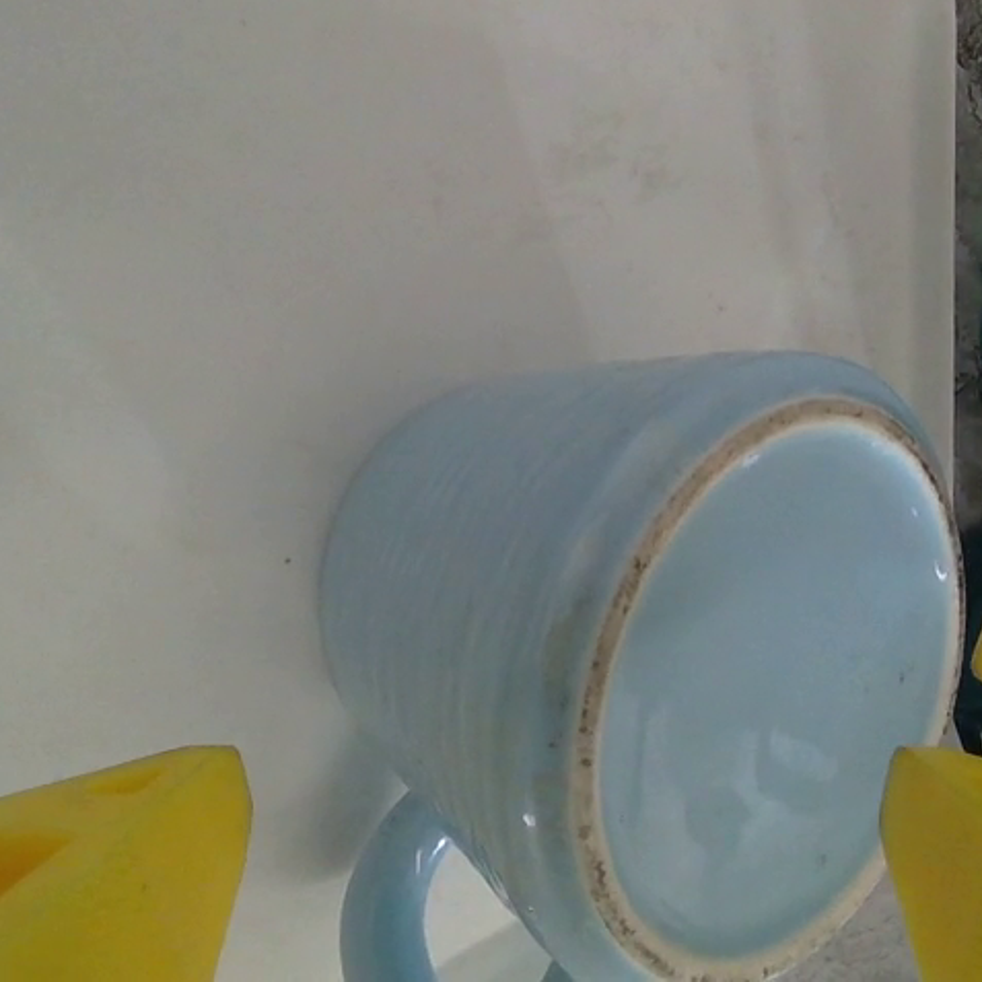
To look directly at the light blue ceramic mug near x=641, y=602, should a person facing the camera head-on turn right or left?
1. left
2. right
1. left

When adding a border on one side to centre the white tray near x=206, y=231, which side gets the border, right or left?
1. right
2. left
2. left

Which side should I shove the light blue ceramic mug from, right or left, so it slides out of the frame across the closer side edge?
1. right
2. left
2. left

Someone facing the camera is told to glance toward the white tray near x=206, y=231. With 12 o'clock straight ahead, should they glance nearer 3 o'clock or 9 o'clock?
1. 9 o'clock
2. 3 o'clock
2. 3 o'clock

